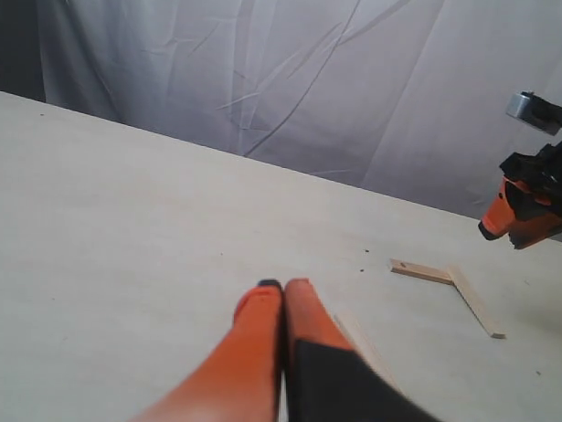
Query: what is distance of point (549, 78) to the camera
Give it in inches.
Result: about 31.1 in
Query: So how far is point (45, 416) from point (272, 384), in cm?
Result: about 26.4 cm
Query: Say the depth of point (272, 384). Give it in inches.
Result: about 2.9 in
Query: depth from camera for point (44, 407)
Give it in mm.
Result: about 282 mm
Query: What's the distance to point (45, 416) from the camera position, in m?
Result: about 0.277 m
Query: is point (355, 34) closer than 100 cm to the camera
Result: yep
